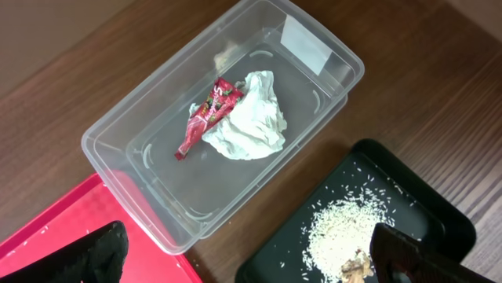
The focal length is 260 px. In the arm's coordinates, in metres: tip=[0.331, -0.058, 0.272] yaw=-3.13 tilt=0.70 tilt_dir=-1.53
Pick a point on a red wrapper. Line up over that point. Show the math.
Red wrapper: pixel (209, 114)
Spot straight below the gripper: (254, 217)
Offset right in the picture ~ -0.068 m
Offset up in the picture ~ 0.148 m
Picture right, in the arm's axes = (cos(yaw), sin(yaw)) = (cos(-3.13), sin(-3.13)) = (-1.000, -0.012)
Picture up, in the arm's axes = (-sin(yaw), cos(yaw)) = (0.012, -1.000)
Move = offset right * picture right + offset up * picture up = -0.068 * (-1.000, -0.012) + 0.148 * (0.012, -1.000) = (0.070, -0.147) m
Target = tip + move = (0.331, -0.058) + (0.070, -0.147) = (0.401, -0.205) m
Length of the move = sqrt(0.070**2 + (-0.147)**2) = 0.163 m
Already lined up (within 0.02 m)? 0.163 >= 0.02, so no
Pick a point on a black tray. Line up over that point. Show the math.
Black tray: pixel (439, 212)
Spot straight below the gripper: (254, 217)
Offset right in the picture ~ 0.259 m
Offset up in the picture ~ 0.008 m
Picture right, in the arm's axes = (cos(yaw), sin(yaw)) = (cos(-3.13), sin(-3.13)) = (-1.000, -0.012)
Picture up, in the arm's axes = (-sin(yaw), cos(yaw)) = (0.012, -1.000)
Move = offset right * picture right + offset up * picture up = 0.259 * (-1.000, -0.012) + 0.008 * (0.012, -1.000) = (-0.259, -0.011) m
Target = tip + move = (0.331, -0.058) + (-0.259, -0.011) = (0.072, -0.069) m
Length of the move = sqrt((-0.259)**2 + (-0.011)**2) = 0.259 m
Already lined up (within 0.02 m)? 0.259 >= 0.02, so no
